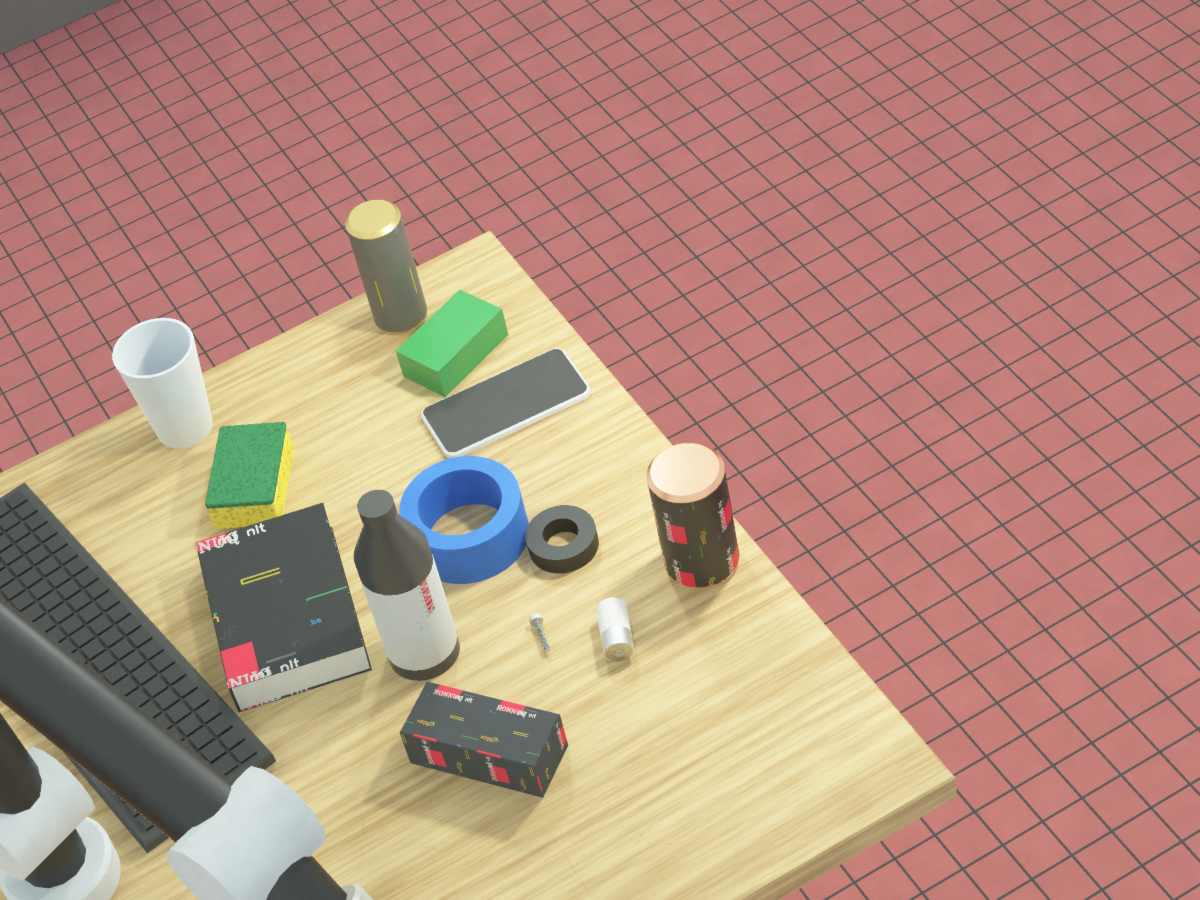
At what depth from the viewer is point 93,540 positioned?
7.556ft

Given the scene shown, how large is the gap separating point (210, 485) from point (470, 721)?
1.284 ft

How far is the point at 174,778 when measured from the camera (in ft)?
5.379

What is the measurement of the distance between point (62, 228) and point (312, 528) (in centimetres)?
154.4

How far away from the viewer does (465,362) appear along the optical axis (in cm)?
236.2

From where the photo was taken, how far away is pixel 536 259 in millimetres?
3429

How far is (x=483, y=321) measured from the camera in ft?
7.769

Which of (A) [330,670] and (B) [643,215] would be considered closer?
(A) [330,670]

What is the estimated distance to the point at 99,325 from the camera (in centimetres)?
347.3

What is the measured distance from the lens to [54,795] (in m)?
1.954

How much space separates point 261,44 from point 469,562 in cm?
186.0

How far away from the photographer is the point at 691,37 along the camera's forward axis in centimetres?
370.0

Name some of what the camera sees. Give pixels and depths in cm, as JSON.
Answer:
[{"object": "box", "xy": [484, 739], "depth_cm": 202.8}, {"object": "book", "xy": [281, 607], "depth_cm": 216.9}]

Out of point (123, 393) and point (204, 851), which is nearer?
point (204, 851)

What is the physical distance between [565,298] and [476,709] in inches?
54.52

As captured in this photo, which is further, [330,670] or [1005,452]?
[1005,452]

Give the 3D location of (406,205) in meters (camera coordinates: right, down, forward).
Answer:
(-0.274, -0.347, 3.544)

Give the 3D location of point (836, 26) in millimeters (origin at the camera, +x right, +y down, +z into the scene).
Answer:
(347, -621, 3667)
